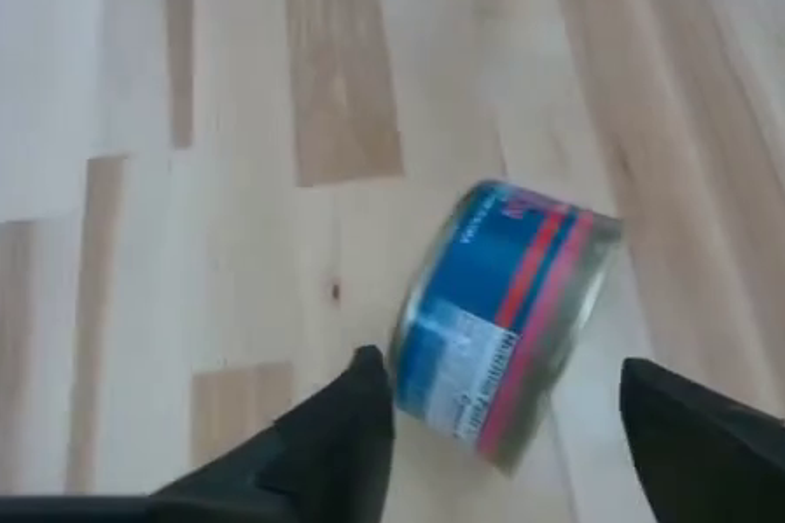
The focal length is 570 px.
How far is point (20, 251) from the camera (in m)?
0.226
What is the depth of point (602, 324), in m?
0.226
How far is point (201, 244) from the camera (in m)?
0.231
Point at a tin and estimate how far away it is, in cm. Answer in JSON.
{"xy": [497, 306], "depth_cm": 14.4}
